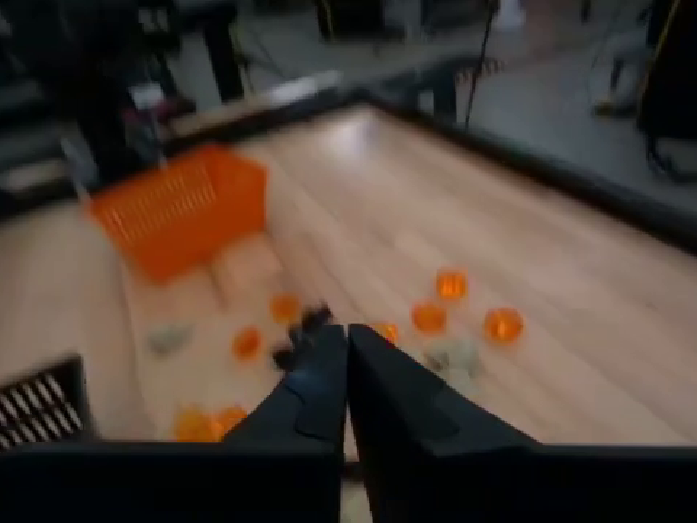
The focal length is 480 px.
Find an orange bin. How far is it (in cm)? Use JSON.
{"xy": [211, 202], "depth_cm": 42.0}
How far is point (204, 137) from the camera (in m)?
0.685
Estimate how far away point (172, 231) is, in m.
0.406
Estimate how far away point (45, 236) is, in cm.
54.1
